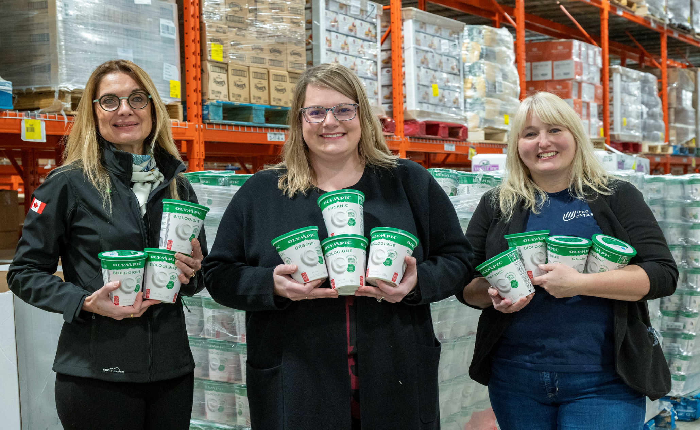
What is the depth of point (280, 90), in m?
5.074
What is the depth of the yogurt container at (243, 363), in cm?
323.8
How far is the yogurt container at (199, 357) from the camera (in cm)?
336.5
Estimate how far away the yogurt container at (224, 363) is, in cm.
327.7
